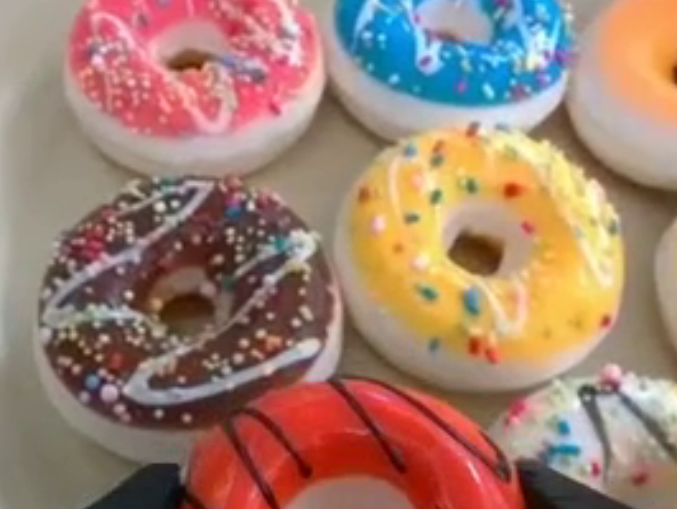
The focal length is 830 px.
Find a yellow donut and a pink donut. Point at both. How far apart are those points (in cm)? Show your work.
Yellow donut: pixel (479, 324), depth ~ 12.9 cm
Pink donut: pixel (197, 62), depth ~ 15.7 cm
Offset across the image ~ 6.9 cm
Depth offset = 15.7 - 12.9 = 2.8 cm
Distance = sqrt(offset across the image**2 + depth offset**2) = sqrt(6.9**2 + 2.8**2) = 7.4 cm
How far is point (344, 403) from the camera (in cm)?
10.1
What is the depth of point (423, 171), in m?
0.142
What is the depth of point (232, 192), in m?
0.137
